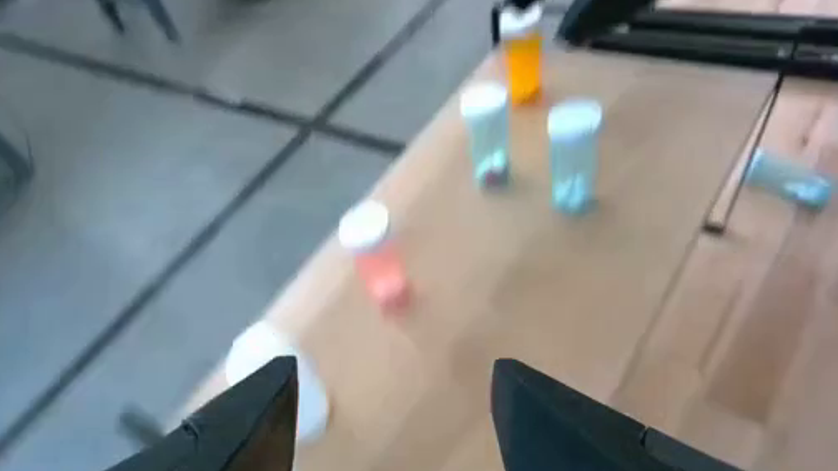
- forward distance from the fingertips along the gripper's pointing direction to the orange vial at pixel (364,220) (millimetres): 177
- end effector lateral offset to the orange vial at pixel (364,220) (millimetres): 6 to the left
